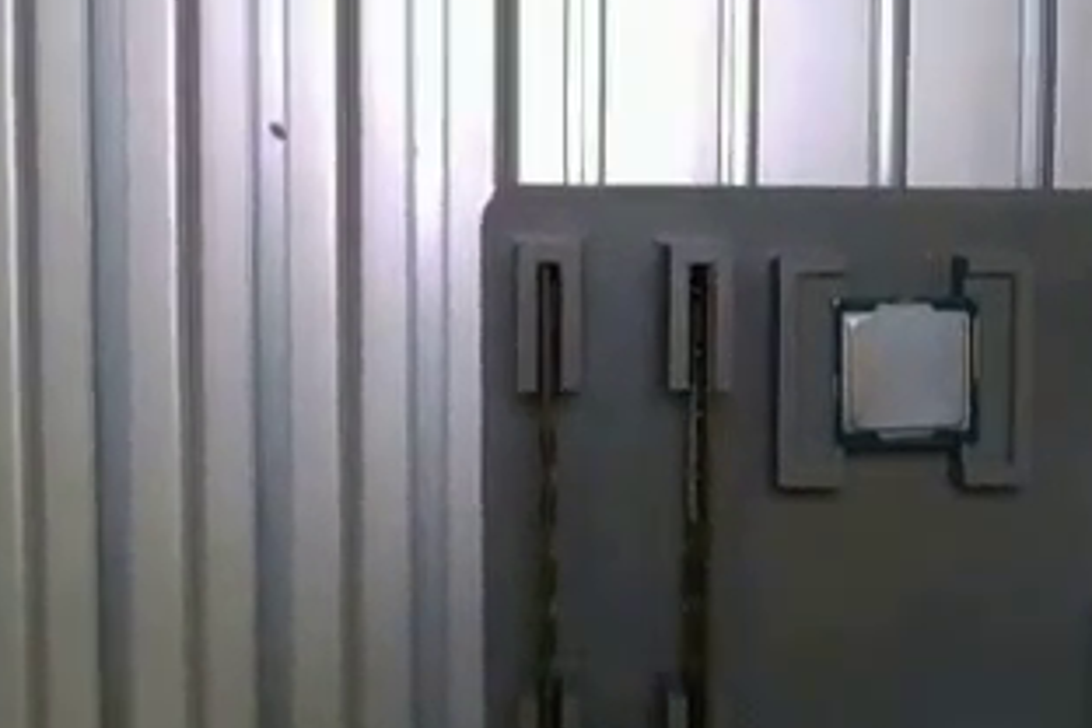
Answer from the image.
the square silver processor at pixel (904, 351), width
approximately 0.032 meters

